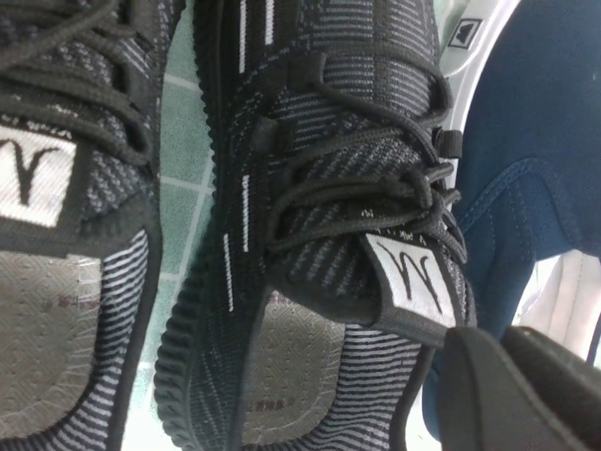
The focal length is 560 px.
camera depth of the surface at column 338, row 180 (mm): 177
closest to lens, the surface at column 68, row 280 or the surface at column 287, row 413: surface at column 68, row 280
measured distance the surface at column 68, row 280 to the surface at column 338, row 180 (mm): 96
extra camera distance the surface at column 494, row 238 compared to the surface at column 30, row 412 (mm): 78
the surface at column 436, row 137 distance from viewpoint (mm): 212
